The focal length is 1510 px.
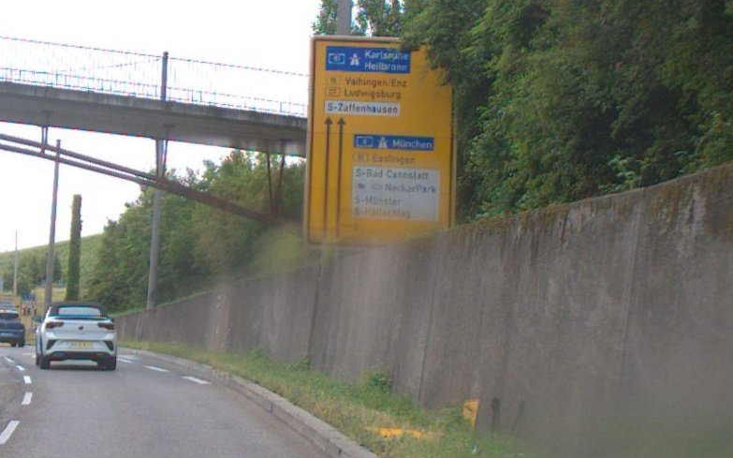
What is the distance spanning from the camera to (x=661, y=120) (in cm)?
1909

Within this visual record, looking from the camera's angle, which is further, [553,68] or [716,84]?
[553,68]

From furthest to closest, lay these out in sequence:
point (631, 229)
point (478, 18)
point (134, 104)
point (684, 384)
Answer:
point (134, 104), point (478, 18), point (631, 229), point (684, 384)

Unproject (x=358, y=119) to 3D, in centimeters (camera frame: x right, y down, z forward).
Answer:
(-17, -190, 2779)

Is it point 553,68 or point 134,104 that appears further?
point 134,104

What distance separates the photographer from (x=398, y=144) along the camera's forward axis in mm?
27828

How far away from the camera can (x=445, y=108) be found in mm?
28000

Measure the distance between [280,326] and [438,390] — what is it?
16.3 metres

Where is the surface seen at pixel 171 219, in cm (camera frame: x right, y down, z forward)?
(-827, -40, 6400)

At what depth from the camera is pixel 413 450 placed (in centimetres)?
1355

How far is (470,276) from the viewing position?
17533mm

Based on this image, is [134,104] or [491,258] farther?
[134,104]

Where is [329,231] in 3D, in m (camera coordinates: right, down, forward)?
(-0.69, 0.05, 27.50)

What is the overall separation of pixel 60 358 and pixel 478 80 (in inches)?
492

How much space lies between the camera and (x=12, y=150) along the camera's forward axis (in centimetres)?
4404

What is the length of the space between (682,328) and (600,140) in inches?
409

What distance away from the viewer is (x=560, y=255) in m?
14.0

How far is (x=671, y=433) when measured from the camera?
1056 cm

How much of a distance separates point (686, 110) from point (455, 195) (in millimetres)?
11328

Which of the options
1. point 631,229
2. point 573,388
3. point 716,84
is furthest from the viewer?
point 716,84

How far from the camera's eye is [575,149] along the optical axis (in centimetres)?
1939

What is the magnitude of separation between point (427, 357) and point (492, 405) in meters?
3.57

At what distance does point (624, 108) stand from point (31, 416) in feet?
27.6
